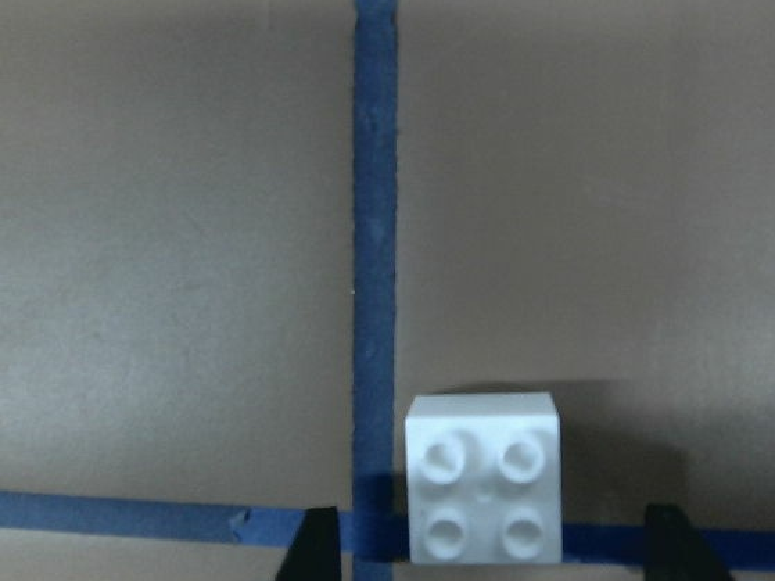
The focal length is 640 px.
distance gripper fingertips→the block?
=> About 3.4 cm straight-line.
